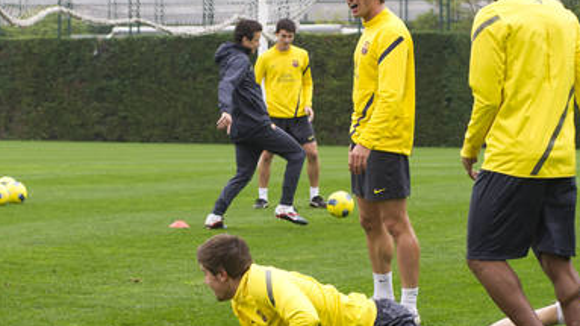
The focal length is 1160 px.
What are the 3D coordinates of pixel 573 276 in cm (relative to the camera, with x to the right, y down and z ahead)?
(125, 50, 511)

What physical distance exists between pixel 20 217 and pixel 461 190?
6.34m

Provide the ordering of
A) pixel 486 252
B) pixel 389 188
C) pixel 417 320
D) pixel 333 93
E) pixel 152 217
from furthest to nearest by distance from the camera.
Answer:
pixel 333 93, pixel 152 217, pixel 389 188, pixel 417 320, pixel 486 252

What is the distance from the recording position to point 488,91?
5.06 metres

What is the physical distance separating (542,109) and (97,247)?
6133 mm

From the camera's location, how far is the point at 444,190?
53.4 ft

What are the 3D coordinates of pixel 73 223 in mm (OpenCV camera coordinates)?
(-2292, 641, 12290)

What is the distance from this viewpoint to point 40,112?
34180mm

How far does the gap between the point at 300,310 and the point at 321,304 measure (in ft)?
0.73

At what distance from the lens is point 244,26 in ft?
38.8

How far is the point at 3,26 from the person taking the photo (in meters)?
36.6

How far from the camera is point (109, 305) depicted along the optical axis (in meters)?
7.56

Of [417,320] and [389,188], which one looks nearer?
[417,320]

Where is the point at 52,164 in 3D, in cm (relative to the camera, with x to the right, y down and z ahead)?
(-456, 3, 2226)

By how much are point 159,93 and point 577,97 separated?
92.9 ft

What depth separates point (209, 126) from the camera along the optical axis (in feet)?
106

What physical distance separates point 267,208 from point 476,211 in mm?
9073

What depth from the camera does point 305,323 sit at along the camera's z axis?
5259 mm

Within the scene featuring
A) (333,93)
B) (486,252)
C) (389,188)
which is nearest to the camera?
(486,252)

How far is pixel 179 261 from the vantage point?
31.3ft

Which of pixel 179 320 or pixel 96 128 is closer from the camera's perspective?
pixel 179 320

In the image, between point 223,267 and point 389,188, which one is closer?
point 223,267

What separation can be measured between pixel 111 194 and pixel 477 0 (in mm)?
25632
